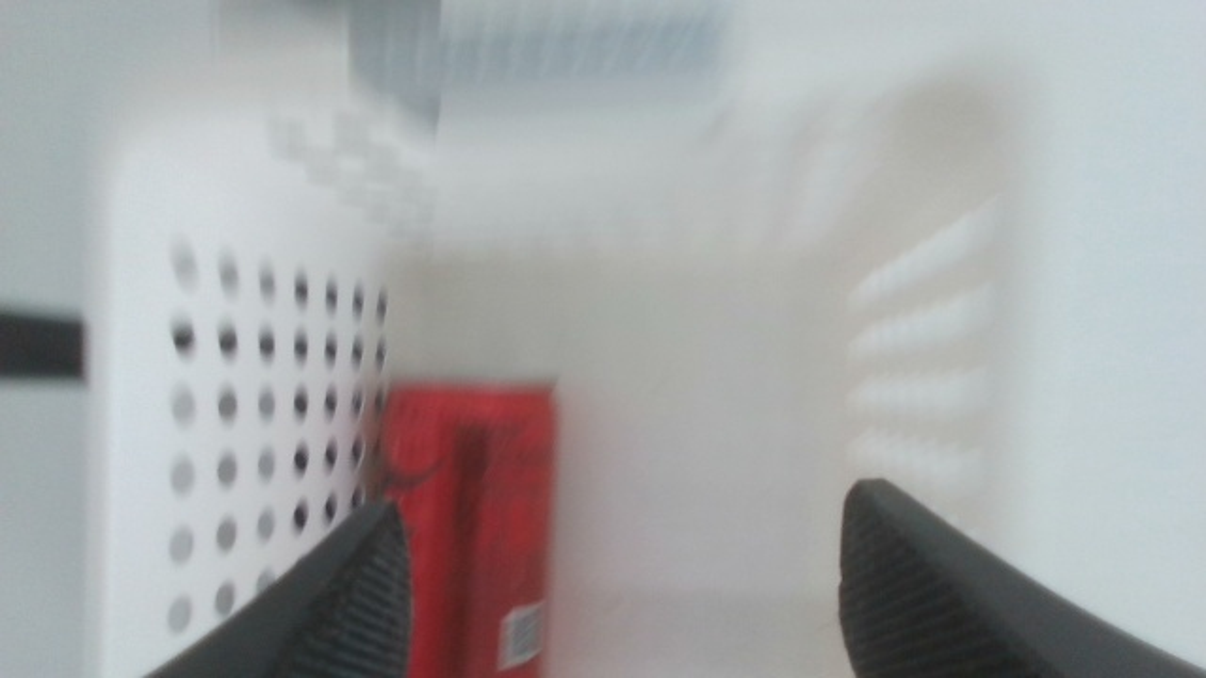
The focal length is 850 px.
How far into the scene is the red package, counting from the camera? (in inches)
Approx. 9.5 inches.

